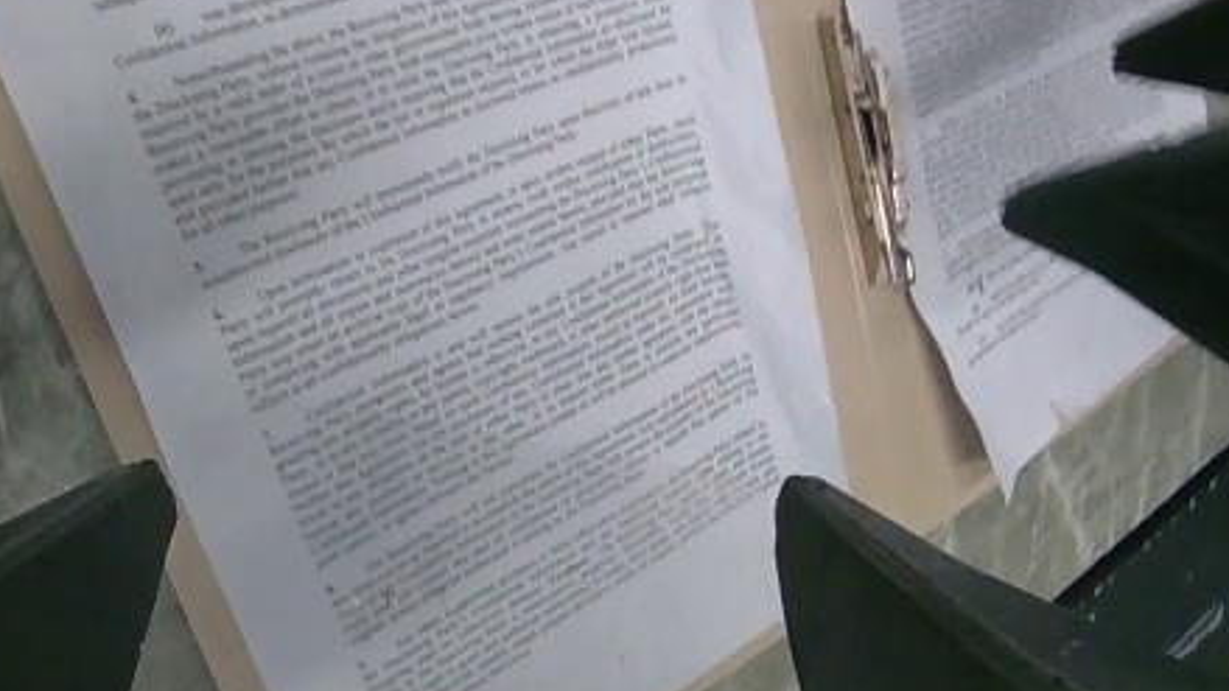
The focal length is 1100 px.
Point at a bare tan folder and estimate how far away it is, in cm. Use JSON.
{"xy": [919, 468], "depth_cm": 42.5}
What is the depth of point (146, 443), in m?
0.272
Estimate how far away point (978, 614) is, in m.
0.095
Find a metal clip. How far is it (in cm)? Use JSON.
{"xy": [858, 76], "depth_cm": 38.2}
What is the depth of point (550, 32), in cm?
31.6
